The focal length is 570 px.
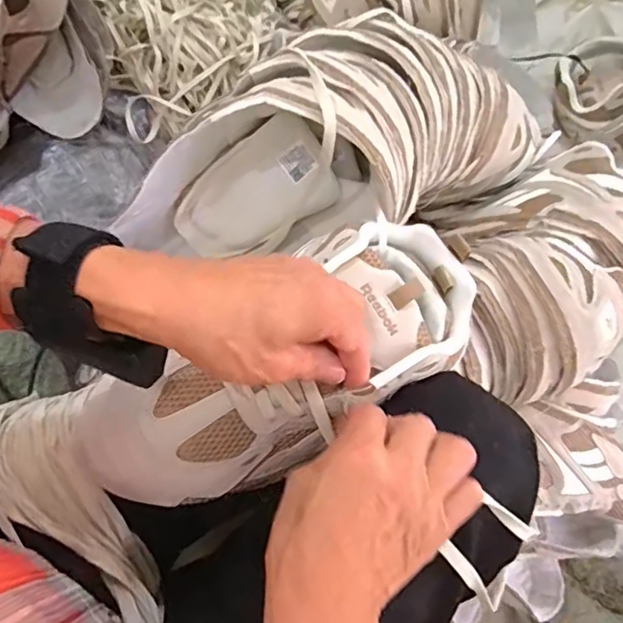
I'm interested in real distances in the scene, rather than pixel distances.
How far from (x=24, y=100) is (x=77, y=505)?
58.1 centimetres

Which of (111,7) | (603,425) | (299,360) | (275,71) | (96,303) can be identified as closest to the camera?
(96,303)

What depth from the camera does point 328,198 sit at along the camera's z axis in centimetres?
45.9

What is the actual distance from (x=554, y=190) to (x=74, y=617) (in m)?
0.47

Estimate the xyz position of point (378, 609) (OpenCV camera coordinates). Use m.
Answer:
(0.030, 0.134, 0.259)

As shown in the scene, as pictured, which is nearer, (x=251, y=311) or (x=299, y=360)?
(x=251, y=311)

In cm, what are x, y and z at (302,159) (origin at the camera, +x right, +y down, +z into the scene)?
(-0.7, -12.1, 45.9)

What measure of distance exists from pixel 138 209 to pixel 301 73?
15.2 cm

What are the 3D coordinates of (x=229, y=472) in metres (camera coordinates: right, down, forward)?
(-0.049, 0.097, 0.346)

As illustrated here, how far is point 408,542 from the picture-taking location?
0.864 ft

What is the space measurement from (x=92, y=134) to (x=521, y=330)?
57.9 centimetres

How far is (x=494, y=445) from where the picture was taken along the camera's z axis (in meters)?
0.33

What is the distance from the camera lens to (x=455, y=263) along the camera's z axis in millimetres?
379

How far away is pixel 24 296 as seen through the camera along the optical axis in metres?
0.25

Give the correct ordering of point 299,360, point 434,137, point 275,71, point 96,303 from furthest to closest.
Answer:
point 434,137
point 275,71
point 299,360
point 96,303

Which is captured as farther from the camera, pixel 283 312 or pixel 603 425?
pixel 603 425

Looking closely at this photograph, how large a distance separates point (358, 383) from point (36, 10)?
577 millimetres

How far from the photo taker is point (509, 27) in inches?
39.41

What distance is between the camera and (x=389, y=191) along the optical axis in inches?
15.84

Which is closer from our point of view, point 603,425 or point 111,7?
point 603,425

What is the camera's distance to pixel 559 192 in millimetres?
501

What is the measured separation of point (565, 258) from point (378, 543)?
0.31 m

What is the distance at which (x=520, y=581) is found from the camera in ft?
2.08
